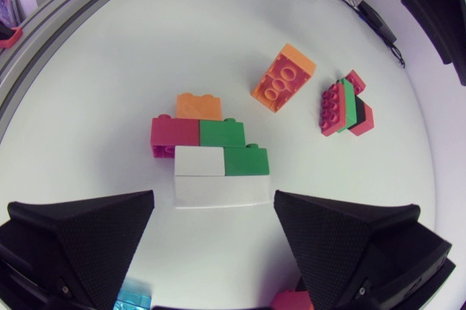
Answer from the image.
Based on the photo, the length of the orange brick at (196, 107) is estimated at 31 millimetres.
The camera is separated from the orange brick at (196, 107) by 137 millimetres.
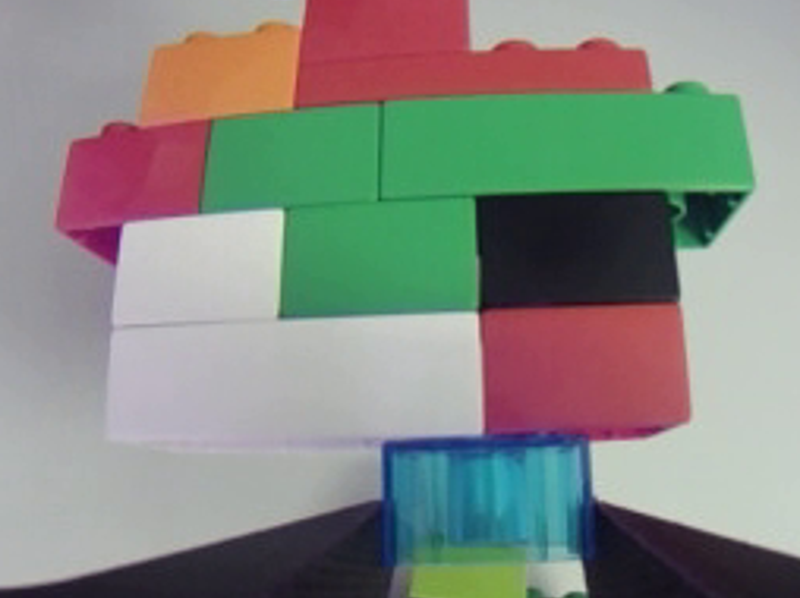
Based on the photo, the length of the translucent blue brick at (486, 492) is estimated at 30 millimetres.
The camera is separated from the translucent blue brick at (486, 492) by 104 millimetres.
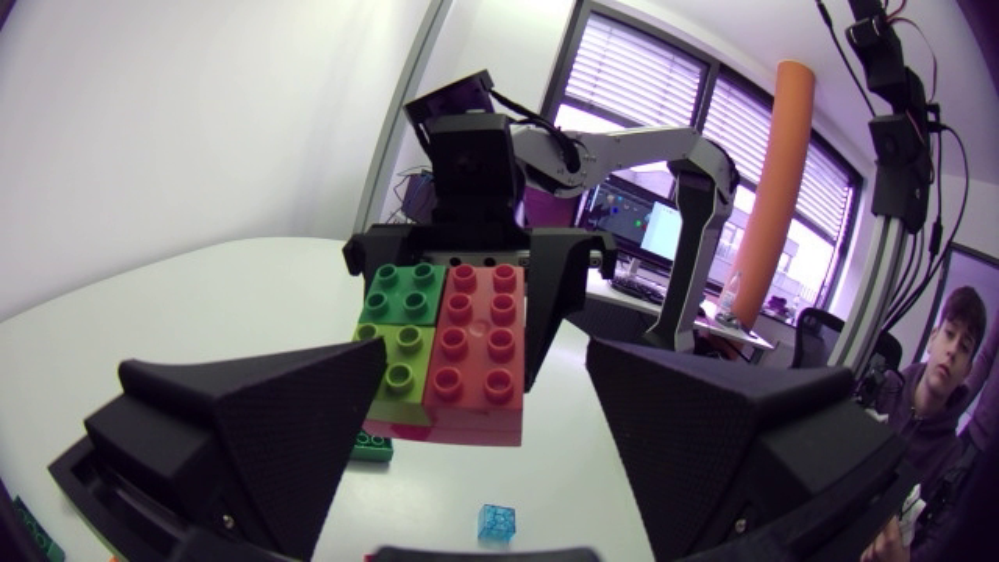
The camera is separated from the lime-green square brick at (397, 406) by 103 millimetres.
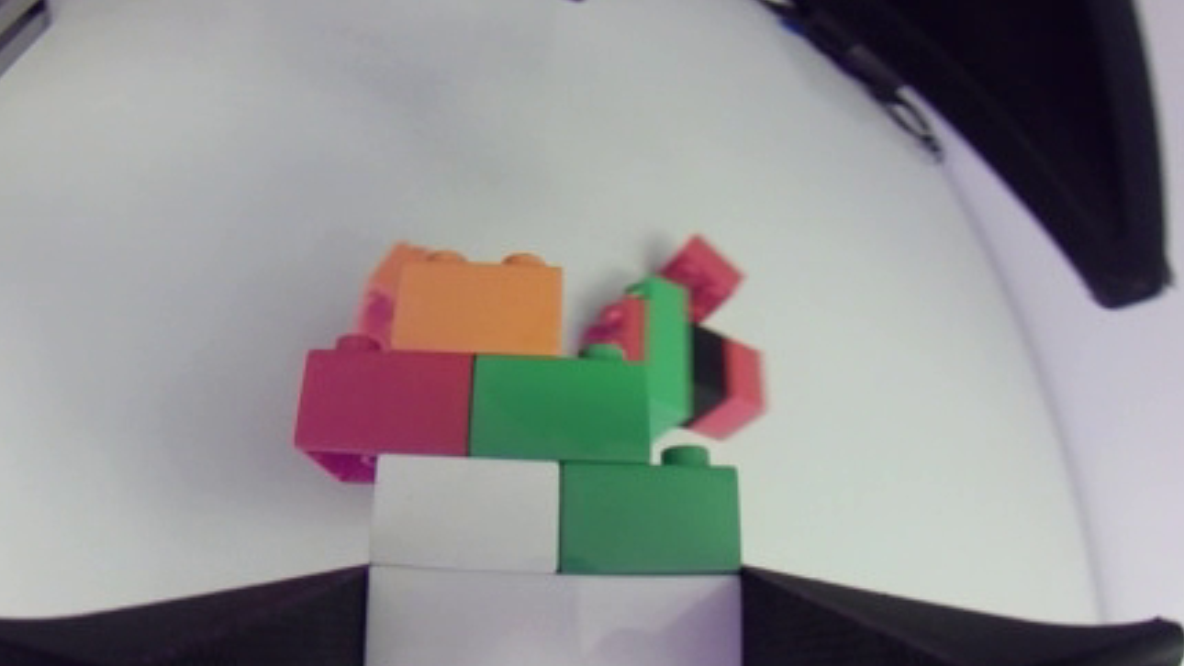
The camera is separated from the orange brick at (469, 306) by 120 millimetres.
